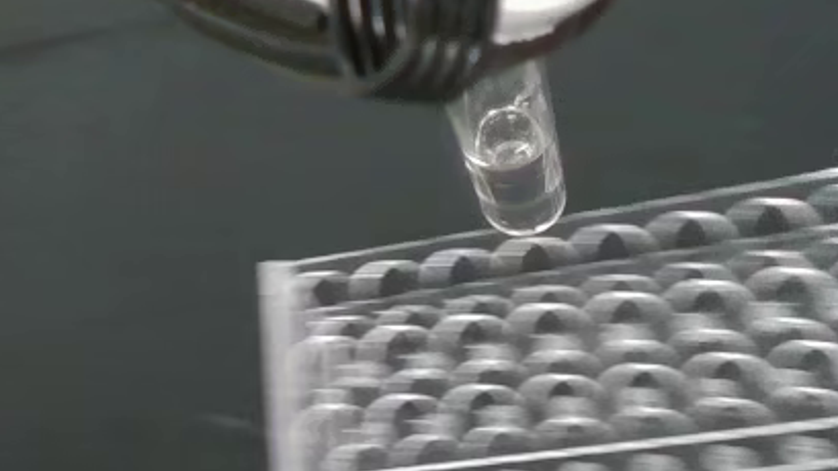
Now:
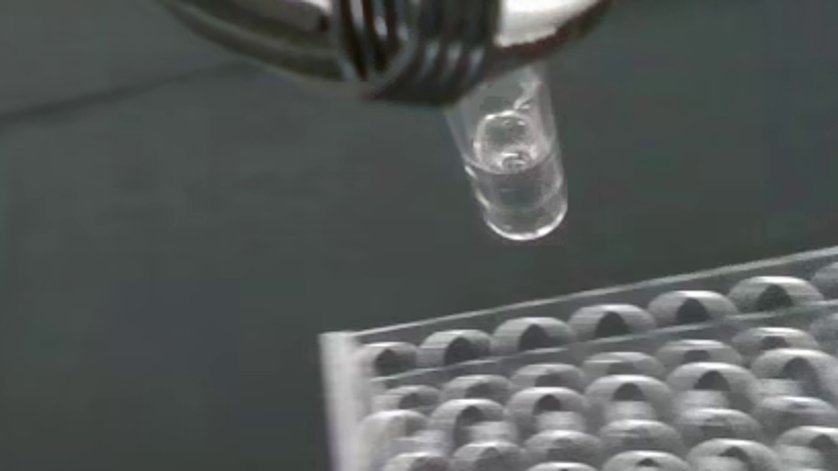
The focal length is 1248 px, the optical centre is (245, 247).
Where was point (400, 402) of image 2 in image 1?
[334, 330]
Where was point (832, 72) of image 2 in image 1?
[768, 17]
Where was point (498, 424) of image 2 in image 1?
[432, 354]
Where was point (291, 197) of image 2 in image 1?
[243, 136]
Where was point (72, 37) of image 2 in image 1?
out of view
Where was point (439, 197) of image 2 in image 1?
[385, 137]
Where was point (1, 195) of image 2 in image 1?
out of view
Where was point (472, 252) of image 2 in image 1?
[414, 190]
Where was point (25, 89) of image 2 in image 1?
out of view
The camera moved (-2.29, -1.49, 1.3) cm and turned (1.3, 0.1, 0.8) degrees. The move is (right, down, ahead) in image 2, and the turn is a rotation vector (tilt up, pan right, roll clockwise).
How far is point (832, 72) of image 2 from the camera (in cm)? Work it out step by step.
Match in image 1: (768, 17)
Lens distortion: small
With the camera's turn undone = (768, 17) rotated by (-1.3, -0.1, -0.8) degrees = (760, 39)
Shift in x = 760 - 832 = -72 px
Pixels from centre = 760 - 245 = 515 px
Depth = (focal length * move right - pixels from centre * move ahead) / shift = (1248 * (-2.29) - 515 * 1.3) / (-72) = (-2857.92 - 669.5) / (-72) = -3527.42 / (-72) = 49.0 cm
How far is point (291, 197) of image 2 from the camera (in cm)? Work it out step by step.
Match in image 1: (243, 136)
Lens distortion: small
With the camera's turn undone = (243, 136) rotated by (-1.3, -0.1, -0.8) degrees = (239, 165)
Shift in x = 239 - 291 = -52 px
Pixels from centre = 239 - 245 = -6 px
Depth = (focal length * move right - pixels from centre * move ahead) / shift = (1248 * (-2.29) - (-6) * 1.3) / (-52) = (-2857.92 - (-7.8)) / (-52) = -2850.12 / (-52) = 54.8 cm
